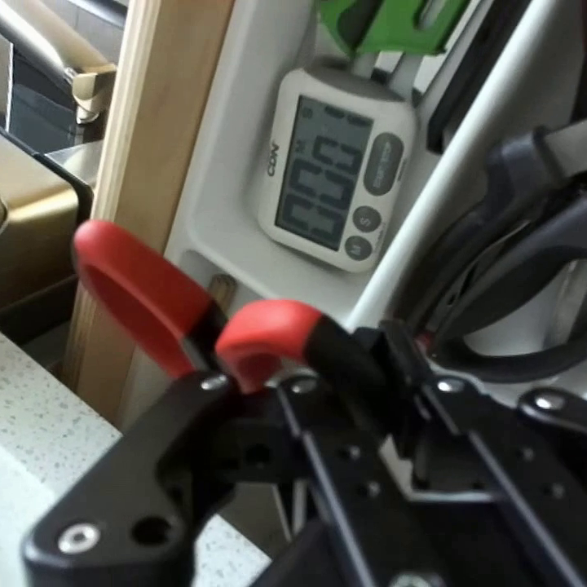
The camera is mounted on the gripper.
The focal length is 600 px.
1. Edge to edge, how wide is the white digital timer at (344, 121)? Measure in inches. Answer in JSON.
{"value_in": 2.4}
